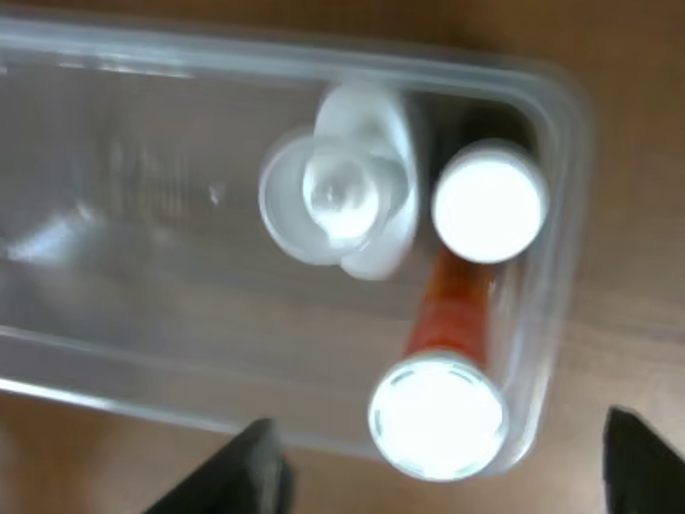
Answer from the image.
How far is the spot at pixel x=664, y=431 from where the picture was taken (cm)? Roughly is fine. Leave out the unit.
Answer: 27
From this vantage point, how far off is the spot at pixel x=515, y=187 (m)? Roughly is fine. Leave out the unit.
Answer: 0.15
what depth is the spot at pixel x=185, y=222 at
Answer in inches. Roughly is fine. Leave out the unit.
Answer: 12
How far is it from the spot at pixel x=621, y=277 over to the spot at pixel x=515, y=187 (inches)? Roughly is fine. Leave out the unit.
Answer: 5
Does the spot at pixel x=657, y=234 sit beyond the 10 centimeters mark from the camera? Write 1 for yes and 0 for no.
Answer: 1
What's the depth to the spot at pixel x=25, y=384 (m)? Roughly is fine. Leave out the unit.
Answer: 0.37
